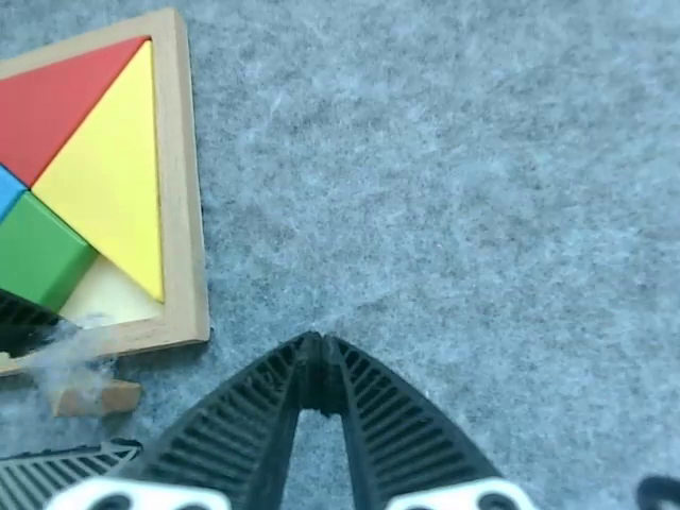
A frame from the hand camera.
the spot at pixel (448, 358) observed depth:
5.4 inches
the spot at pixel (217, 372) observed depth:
5.9 inches
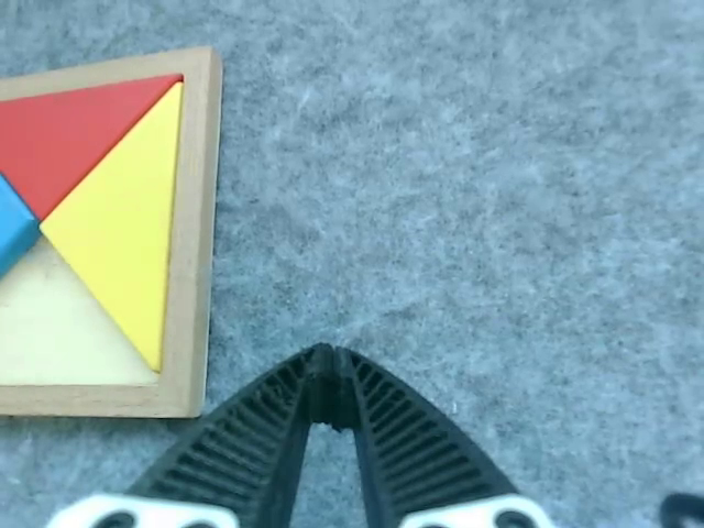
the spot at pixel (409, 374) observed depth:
5.5 inches
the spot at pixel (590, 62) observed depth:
5.7 inches
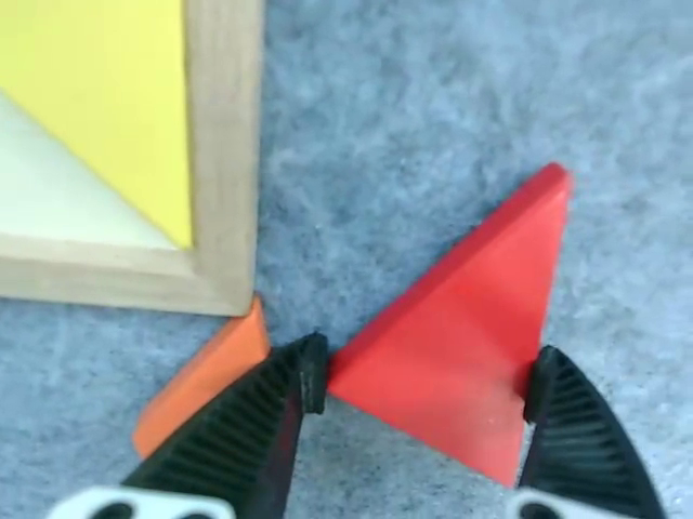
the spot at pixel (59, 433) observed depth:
4.9 inches
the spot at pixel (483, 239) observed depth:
3.6 inches
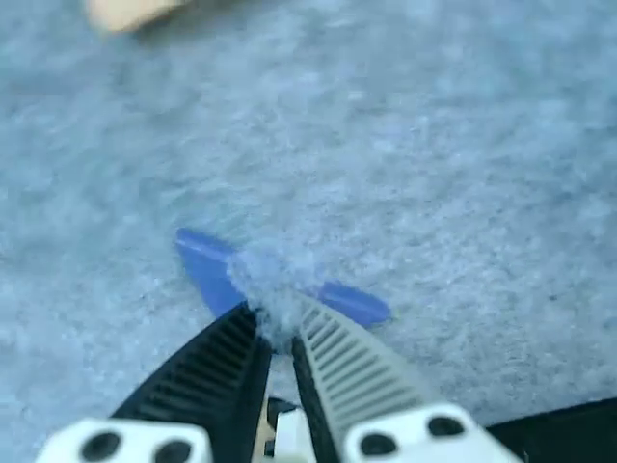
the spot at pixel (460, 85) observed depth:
4.0 inches
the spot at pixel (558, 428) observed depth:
5.8 inches
